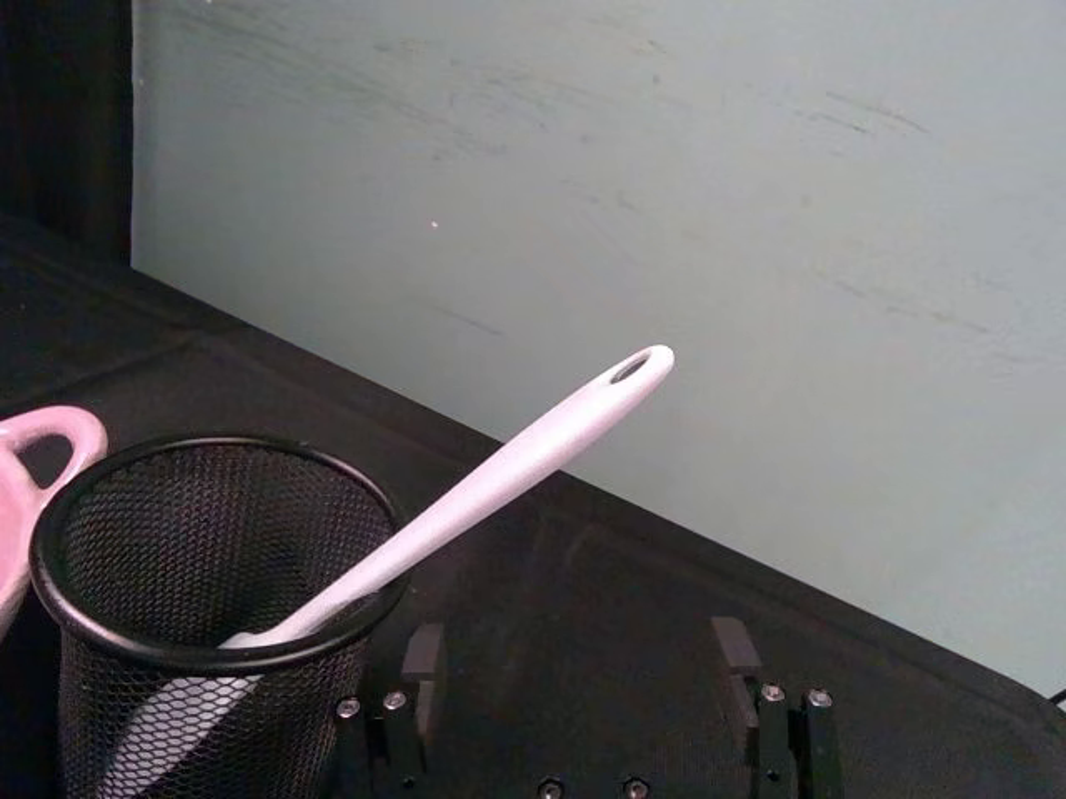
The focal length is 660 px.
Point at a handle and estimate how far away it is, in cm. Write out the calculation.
Position in the image: (602, 403)
Edge pixels: (444, 495), (469, 529)
Size in pixels = √((469 − 444)² + (529 − 495)²) = 42 px
Actual size ≈ 1.0 cm
Distance from the camera = focal length × actual size ÷ size in pixels = 660 × 1.0 ÷ 42 = 15.7 cm
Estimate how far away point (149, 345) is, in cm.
41.0
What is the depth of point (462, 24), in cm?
64.5
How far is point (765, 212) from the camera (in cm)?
62.2
